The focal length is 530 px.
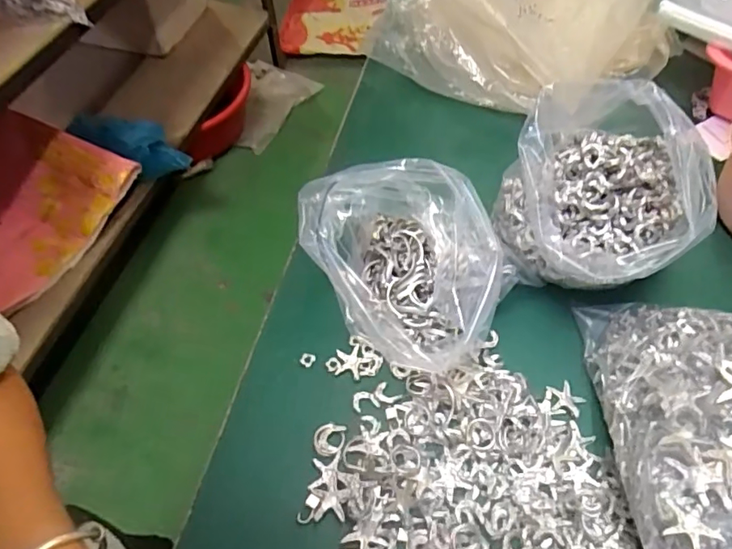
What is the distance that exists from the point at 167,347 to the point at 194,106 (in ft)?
1.831

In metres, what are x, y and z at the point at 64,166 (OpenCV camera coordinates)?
(-0.599, -0.218, 1.106)

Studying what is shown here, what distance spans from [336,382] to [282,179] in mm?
1134

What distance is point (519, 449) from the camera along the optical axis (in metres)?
0.359

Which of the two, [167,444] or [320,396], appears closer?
[320,396]

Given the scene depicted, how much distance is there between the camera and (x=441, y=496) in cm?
34.9

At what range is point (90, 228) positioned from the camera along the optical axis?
109.5cm

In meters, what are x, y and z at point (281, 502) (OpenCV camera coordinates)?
(-0.053, 0.146, 0.351)

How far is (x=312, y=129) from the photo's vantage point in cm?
152.8

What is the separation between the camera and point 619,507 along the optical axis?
0.338m

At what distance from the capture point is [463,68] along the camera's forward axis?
0.540 metres

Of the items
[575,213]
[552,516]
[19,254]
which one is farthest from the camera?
[19,254]

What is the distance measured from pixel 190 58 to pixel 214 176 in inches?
12.06

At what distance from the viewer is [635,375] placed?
1.116 ft

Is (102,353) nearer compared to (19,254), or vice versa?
(19,254)

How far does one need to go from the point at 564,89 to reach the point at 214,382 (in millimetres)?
930

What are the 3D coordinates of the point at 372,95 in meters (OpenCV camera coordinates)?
(0.008, -0.202, 0.594)

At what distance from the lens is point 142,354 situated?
119.2 cm

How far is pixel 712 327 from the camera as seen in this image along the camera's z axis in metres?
0.338

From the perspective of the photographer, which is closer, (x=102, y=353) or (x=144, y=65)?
(x=102, y=353)

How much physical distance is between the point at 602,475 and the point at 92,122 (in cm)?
117.3

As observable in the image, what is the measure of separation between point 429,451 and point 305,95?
1454 millimetres

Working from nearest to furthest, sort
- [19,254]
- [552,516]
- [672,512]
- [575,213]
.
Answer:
[672,512], [552,516], [575,213], [19,254]
